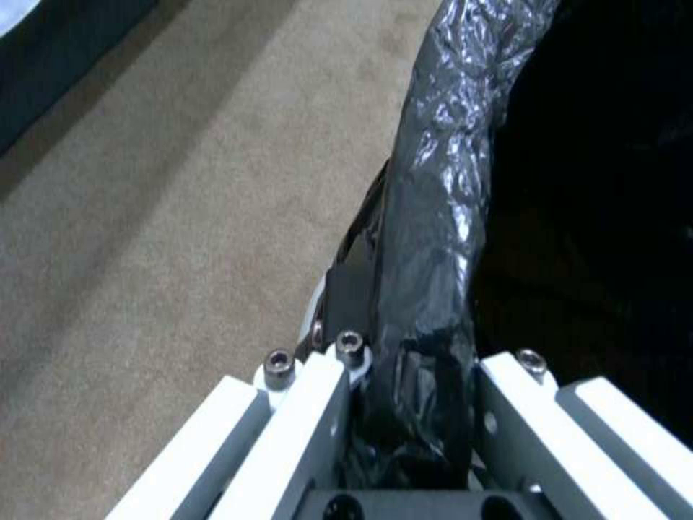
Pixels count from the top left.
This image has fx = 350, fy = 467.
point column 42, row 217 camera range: 18.2 inches
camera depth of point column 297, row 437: 2.5 inches
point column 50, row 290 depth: 17.3 inches
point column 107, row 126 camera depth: 20.8 inches
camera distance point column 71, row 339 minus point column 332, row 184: -7.6 inches
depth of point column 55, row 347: 16.6 inches
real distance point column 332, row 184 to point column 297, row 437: 22.5 inches
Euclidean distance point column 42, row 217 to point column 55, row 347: 5.4 inches
